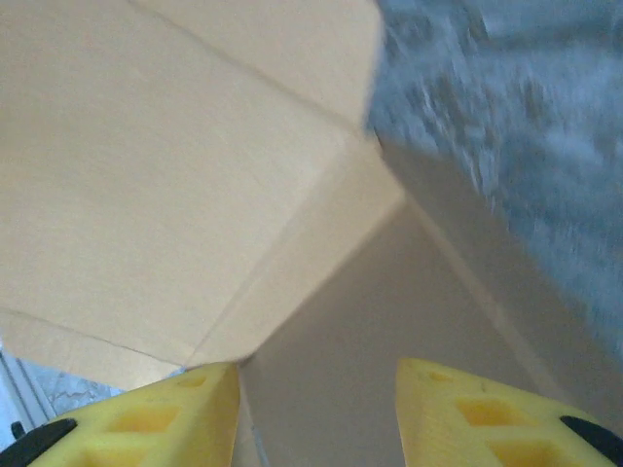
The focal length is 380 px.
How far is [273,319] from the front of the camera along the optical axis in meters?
0.32

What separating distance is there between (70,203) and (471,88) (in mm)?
286

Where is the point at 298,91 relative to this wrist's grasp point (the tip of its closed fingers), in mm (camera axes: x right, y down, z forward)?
(-7, -95, 66)

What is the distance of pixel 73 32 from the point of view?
14.7 cm

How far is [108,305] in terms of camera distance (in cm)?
26.9

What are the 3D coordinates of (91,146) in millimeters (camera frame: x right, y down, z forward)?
(-108, -43, 184)

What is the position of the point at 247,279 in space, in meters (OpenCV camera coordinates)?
(-0.044, 0.031, 0.258)

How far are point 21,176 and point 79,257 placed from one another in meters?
0.06

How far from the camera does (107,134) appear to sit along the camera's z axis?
17.9cm

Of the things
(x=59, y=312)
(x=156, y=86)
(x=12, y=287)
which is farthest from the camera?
(x=59, y=312)

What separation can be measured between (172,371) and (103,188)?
20.4 centimetres

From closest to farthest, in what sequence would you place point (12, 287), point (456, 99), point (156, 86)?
point (156, 86) → point (12, 287) → point (456, 99)

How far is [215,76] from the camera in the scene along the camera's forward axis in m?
0.16

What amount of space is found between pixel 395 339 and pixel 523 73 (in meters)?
0.21

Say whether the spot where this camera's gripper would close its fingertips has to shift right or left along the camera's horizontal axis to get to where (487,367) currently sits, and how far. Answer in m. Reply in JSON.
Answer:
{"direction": "right", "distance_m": 0.112}

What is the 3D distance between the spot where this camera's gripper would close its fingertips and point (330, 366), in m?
0.22

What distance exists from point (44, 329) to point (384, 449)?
26.5 centimetres

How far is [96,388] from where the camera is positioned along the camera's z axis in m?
0.47

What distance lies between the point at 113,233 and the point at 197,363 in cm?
15.6

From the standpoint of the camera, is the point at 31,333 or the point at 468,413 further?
the point at 31,333

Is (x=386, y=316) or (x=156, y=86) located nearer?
(x=156, y=86)

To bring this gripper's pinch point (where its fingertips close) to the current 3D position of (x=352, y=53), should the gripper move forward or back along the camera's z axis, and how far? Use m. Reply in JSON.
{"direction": "forward", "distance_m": 0.050}

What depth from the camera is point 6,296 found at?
0.823 feet

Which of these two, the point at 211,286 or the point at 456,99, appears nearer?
the point at 211,286

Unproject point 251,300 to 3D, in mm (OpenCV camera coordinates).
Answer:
(-45, 49, 280)

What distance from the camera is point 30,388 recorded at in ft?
1.81

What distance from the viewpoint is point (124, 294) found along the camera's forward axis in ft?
0.86
